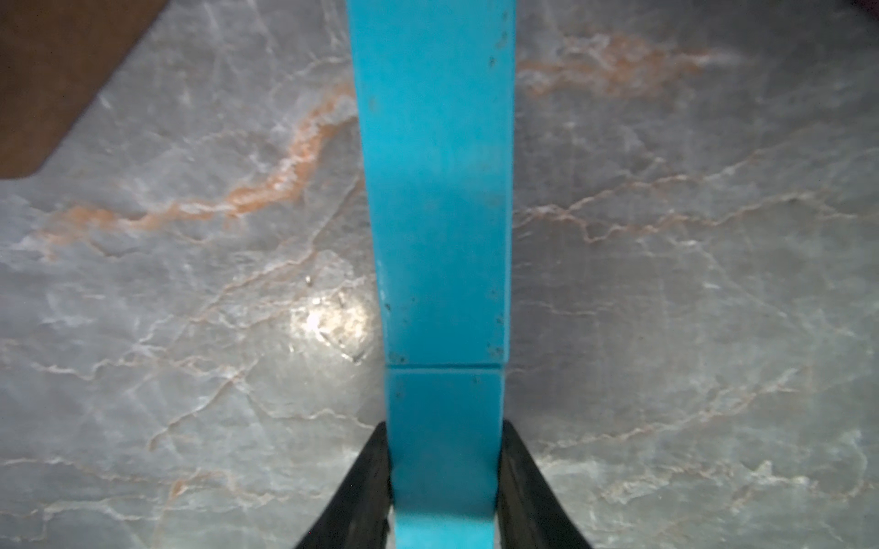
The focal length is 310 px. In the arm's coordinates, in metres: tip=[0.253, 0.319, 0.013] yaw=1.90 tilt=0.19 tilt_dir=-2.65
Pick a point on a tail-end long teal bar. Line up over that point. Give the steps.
Tail-end long teal bar: at (442, 399)
Where the gripper would land: (442, 443)
Error right in the image ~ 0.000 m
Error up in the image ~ 0.025 m
Image right, in the arm's axes = (cos(yaw), sin(yaw)) = (cos(1.90), sin(1.90)) = (-0.323, 0.946)
Image up, in the arm's axes = (-sin(yaw), cos(yaw)) = (-0.946, -0.323)
Move = error right * image right + error up * image up = 0.000 * (-0.323, 0.946) + 0.025 * (-0.946, -0.323) = (-0.024, -0.008) m
Goal = tip + move = (0.253, 0.319) + (-0.024, -0.008) = (0.229, 0.311) m
Distance to move = sqrt((-0.024)**2 + (-0.008)**2) = 0.025 m
Lined up before moving (within 0.02 m)? 0.025 >= 0.02, so no
